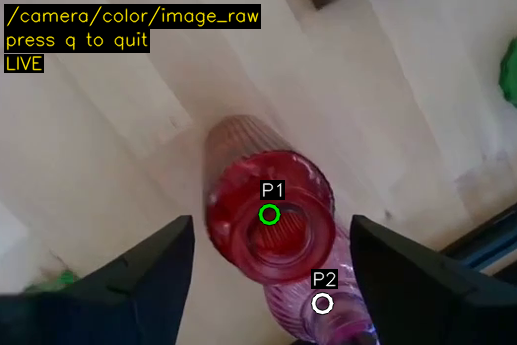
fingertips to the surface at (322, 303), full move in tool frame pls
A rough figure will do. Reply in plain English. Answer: That's 1 inch right, 2 inches down and 1 inch forward.
